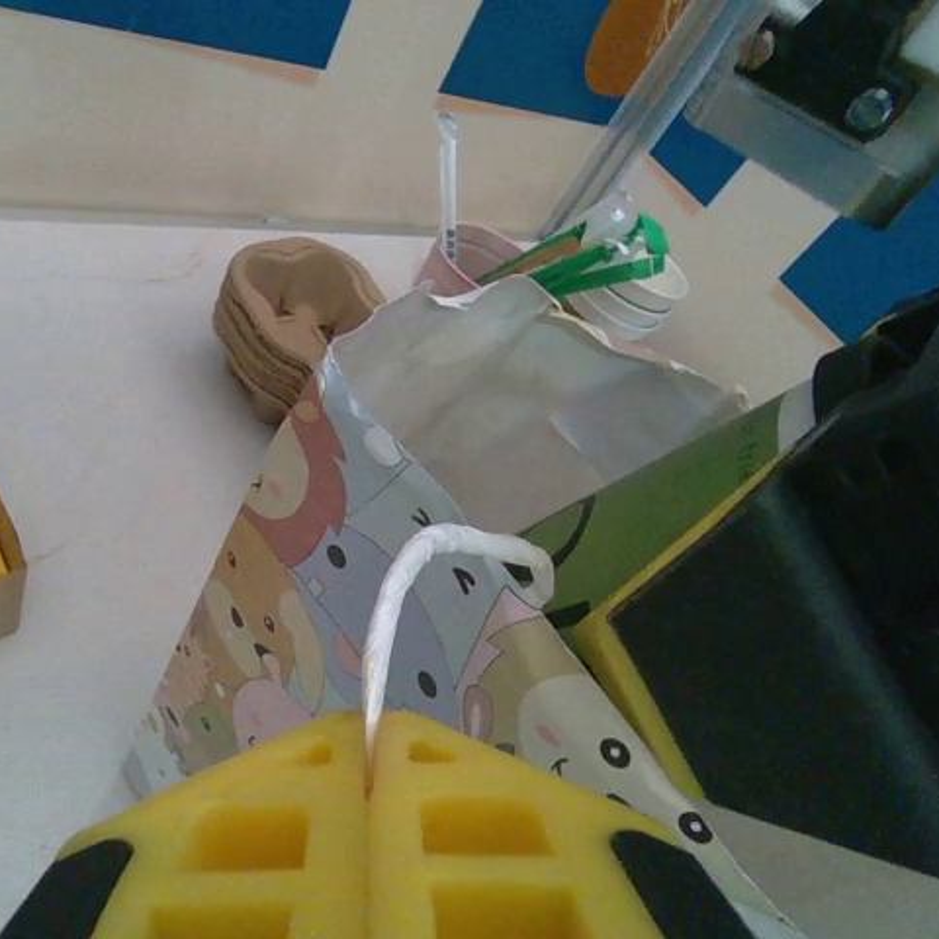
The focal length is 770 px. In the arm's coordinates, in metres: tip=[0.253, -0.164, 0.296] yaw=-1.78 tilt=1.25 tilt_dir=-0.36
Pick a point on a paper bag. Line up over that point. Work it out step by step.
Paper bag: pixel (511, 402)
Spot straight below the gripper: below the picture
Error right in the picture ~ 0.074 m
Error up in the picture ~ 0.153 m
Picture right, in the arm's axes = (cos(yaw), sin(yaw)) = (cos(-1.78), sin(-1.78)) = (-0.208, -0.978)
Picture up, in the arm's axes = (-sin(yaw), cos(yaw)) = (0.978, -0.208)
Move = error right * picture right + error up * picture up = 0.074 * (-0.208, -0.978) + 0.153 * (0.978, -0.208) = (0.134, -0.104) m
Target = tip + move = (0.253, -0.164) + (0.134, -0.104) = (0.387, -0.268) m
Length of the move = sqrt(0.134**2 + (-0.104)**2) = 0.170 m
Already lined up (within 0.02 m)? 0.170 >= 0.02, so no
